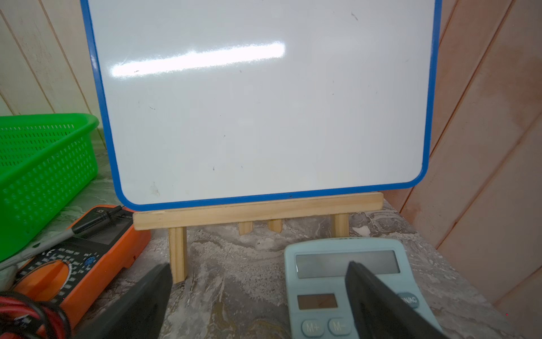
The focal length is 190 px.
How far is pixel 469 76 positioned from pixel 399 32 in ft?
0.478

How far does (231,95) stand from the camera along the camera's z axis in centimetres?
17.1

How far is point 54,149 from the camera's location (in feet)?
0.847

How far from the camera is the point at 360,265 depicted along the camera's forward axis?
0.292ft

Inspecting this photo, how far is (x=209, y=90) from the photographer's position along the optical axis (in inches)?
6.72

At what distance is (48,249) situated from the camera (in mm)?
197

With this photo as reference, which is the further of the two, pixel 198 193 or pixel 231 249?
pixel 231 249

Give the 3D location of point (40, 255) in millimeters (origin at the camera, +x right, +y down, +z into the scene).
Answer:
(-224, 84, 193)

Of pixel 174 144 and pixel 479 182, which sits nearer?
pixel 174 144

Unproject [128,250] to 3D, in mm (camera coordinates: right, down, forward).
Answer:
(-149, 88, 216)

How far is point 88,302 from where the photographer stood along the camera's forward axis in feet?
0.575

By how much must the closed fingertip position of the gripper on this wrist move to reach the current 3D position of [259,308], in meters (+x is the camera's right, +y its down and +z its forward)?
(-0.002, 0.081, 0.094)

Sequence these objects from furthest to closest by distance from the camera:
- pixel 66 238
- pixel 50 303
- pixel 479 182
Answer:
pixel 479 182
pixel 66 238
pixel 50 303

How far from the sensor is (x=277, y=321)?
18.0 centimetres

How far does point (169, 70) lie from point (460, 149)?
0.350 m

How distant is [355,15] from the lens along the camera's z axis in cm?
16.1

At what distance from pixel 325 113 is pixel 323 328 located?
0.561 ft

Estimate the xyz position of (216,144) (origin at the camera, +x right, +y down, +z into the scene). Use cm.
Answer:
(-4.1, -2.0, 17.8)

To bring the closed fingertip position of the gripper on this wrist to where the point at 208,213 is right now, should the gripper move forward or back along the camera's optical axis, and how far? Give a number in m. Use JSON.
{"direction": "forward", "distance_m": 0.082}

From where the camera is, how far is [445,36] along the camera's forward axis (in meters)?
0.246

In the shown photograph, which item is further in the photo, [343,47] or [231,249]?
[231,249]

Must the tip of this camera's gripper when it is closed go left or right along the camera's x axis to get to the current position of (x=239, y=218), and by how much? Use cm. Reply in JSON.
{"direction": "left", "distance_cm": 2.0}

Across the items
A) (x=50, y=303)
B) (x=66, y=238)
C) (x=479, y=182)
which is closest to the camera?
(x=50, y=303)

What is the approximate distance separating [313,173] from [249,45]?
0.122m

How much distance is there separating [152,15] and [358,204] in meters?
0.238

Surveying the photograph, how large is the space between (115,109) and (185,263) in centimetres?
15.8

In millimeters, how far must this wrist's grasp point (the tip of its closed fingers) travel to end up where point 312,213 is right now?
96
